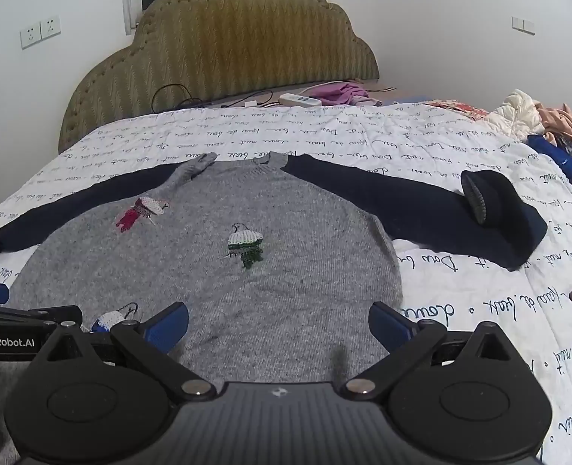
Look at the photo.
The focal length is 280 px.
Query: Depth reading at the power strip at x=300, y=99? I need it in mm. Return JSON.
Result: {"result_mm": 960}
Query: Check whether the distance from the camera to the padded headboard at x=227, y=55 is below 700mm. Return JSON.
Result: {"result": false}
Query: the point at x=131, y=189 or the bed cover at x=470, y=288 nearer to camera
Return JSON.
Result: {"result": "bed cover at x=470, y=288"}
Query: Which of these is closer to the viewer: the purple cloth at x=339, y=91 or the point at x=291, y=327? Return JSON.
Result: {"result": "point at x=291, y=327"}
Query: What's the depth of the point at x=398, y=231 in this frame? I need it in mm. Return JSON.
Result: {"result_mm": 275}
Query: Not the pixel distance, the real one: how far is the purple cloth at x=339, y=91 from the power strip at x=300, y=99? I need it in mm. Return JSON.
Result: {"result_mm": 158}
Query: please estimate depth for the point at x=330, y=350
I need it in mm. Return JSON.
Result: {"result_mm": 171}
